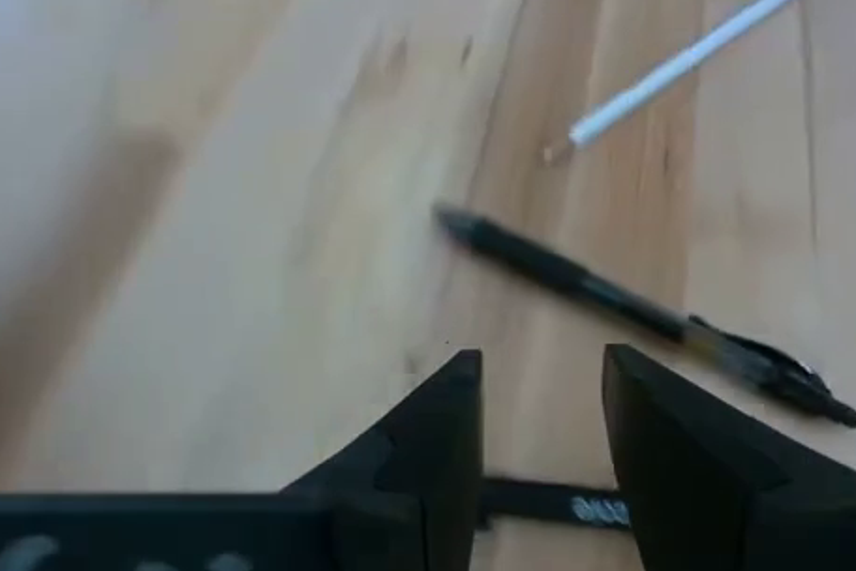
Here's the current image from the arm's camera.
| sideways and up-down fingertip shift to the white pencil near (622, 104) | Right: 4.2 cm, up: 3.5 cm |
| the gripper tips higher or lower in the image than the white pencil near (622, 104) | Lower |
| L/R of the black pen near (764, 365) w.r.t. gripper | Right |
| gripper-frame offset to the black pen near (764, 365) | Right: 7.2 cm, down: 3.3 cm, forward: 6.1 cm |
